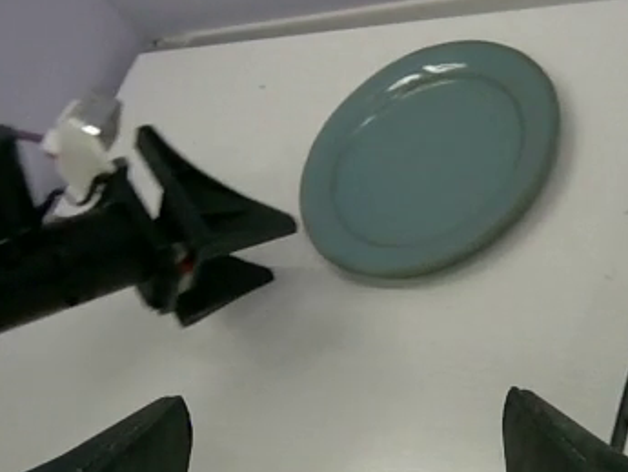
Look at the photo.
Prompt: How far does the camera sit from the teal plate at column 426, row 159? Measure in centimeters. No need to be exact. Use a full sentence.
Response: Relative to the camera, the teal plate at column 426, row 159 sits at a depth of 57 centimeters.

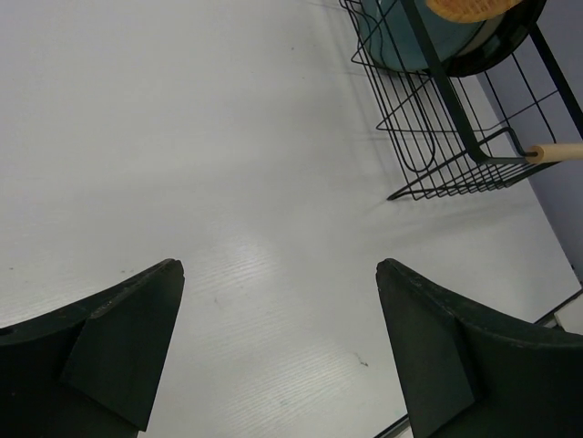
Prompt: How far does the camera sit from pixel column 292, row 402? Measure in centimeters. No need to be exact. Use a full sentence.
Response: Relative to the camera, pixel column 292, row 402 sits at a depth of 35 centimeters.

